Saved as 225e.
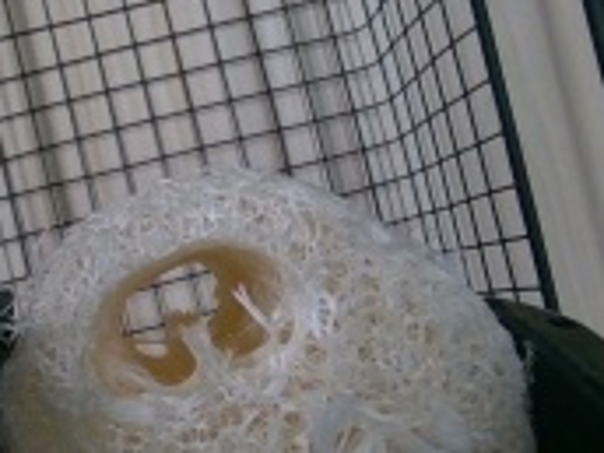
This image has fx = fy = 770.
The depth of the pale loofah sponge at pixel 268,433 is 7.7 cm.
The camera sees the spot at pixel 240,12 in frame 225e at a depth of 25.7 cm.
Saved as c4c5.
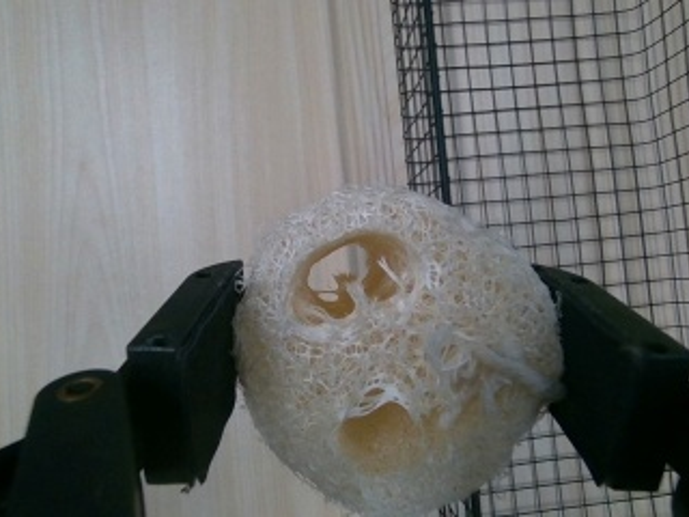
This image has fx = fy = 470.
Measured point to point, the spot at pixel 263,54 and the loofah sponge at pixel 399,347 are 22.9 cm apart.
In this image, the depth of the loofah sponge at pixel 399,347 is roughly 7.8 cm.
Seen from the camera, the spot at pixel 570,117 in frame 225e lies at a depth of 27.3 cm.
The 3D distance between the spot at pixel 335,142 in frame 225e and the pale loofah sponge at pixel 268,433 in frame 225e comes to 18.8 cm.
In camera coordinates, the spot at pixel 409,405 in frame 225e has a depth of 8.0 cm.
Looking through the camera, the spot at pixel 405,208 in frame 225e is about 26.0 cm away.
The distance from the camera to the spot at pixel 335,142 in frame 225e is 25.9 cm.
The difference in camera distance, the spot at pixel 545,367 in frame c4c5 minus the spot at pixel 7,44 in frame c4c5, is -16.9 cm.
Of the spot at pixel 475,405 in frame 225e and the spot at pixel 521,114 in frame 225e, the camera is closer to the spot at pixel 475,405 in frame 225e.
